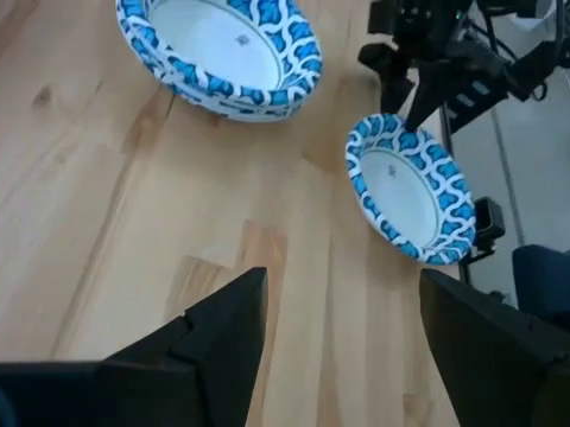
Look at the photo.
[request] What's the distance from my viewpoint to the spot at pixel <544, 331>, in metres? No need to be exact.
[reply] Approximately 0.06 m.
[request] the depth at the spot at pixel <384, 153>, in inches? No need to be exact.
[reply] Estimated at 20 in.
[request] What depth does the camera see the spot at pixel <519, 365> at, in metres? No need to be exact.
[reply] The depth is 0.06 m.
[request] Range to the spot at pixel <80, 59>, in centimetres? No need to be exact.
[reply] Somewhere near 33 cm.
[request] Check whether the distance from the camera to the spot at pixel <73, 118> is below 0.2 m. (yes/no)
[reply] No
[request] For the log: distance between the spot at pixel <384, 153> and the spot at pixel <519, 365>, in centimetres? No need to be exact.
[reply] Somewhere around 48 cm.
